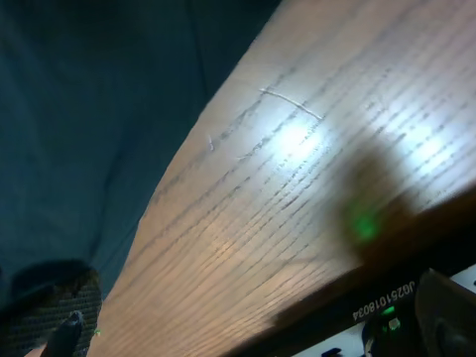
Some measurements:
[request] To bring the black rail @ (460, 260) and the gripper together by moving only the gripper, which way should it go in the camera view: right or left?
[reply] right
[request] From the wrist camera's view, on which side of the gripper, right or left, could another object sit while sharing the black rail @ (460, 260)'s side?
[reply] right
